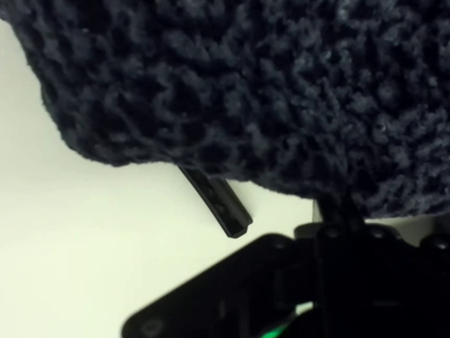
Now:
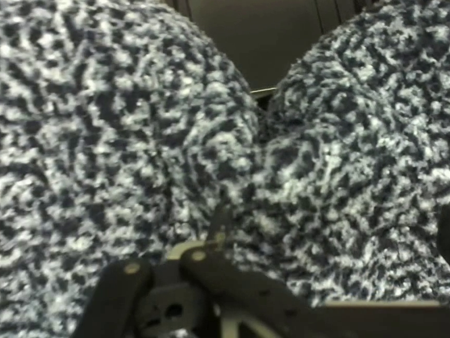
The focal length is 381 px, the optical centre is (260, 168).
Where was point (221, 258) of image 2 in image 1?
on the gripper
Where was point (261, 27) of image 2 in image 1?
out of view
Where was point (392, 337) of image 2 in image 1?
on the gripper
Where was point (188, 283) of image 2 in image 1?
on the gripper
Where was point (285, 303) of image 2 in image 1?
on the gripper
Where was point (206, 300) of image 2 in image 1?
on the gripper
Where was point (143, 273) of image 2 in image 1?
on the gripper
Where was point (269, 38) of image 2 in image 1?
out of view
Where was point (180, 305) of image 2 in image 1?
on the gripper
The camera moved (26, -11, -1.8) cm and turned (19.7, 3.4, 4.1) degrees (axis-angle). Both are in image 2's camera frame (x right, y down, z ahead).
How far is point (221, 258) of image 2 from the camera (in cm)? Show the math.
In image 1: it moves with the camera, so can't triangulate
Depth by eye ≈ 11.4 cm
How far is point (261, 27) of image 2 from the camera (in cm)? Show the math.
In image 1: out of view, so can't triangulate
Depth by eye ≈ 31.7 cm
